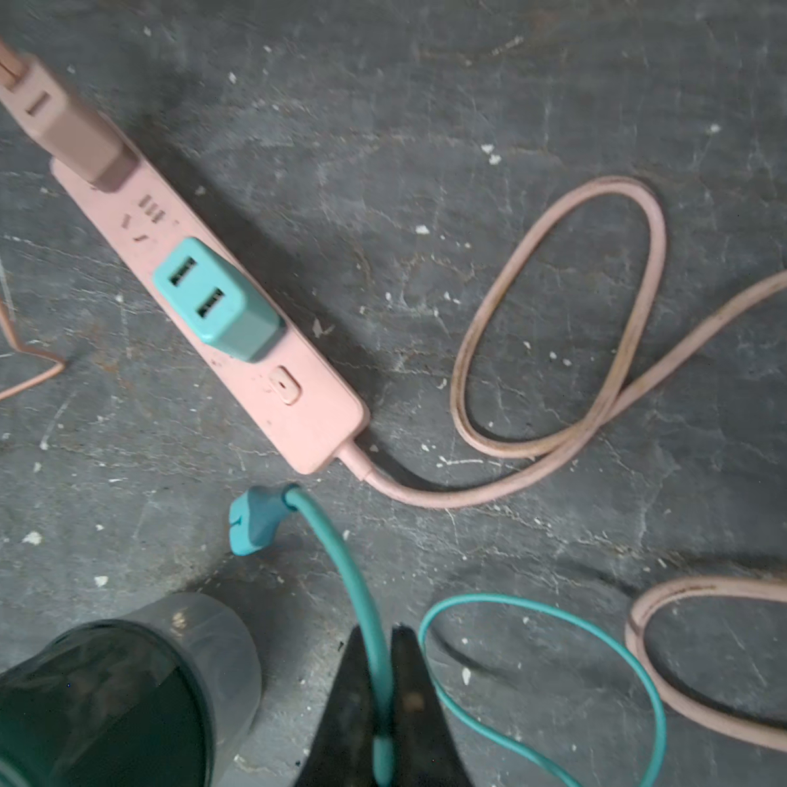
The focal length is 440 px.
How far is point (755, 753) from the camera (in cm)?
19.2
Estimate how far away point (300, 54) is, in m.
0.265
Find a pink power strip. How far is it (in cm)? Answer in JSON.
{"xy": [292, 391], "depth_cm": 21.2}
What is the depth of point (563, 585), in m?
0.211
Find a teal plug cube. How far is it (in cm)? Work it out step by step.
Location: (213, 296)
Opposite edges: (192, 330), (244, 275)
Apparent span = sqrt((244 - 192)**2 + (330 - 275)**2) = 76 px
Physical span ~ 2.9 cm
Distance from the camera = focal length * physical span / apparent span = 440 * 2.9 / 76 = 16.8 cm
